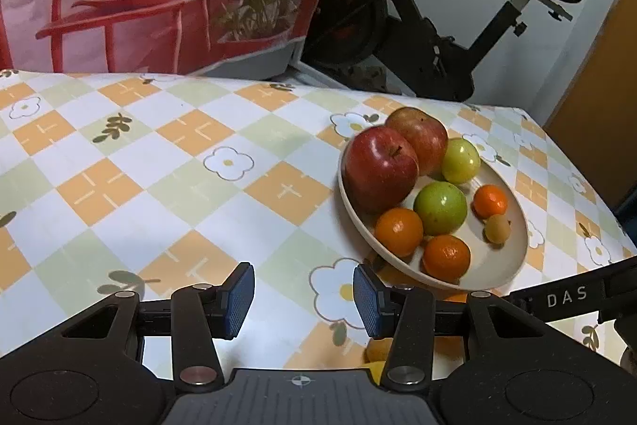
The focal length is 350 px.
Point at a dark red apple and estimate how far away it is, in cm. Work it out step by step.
Position in the image: (381, 168)
Edges: (361, 132), (397, 204)
Size in the image = sqrt((397 - 361)^2 + (204 - 132)^2) = 80 px
Actual size: about 6.3 cm
Depth = focal length * actual size / size in the image = 350 * 6.3 / 80 = 27.6 cm
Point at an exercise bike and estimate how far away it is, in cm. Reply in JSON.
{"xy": [352, 27], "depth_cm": 124.6}
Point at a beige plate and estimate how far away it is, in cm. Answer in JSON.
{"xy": [493, 268], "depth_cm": 27.3}
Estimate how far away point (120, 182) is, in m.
0.259
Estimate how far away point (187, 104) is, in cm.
35.1
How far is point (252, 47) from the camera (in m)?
1.067
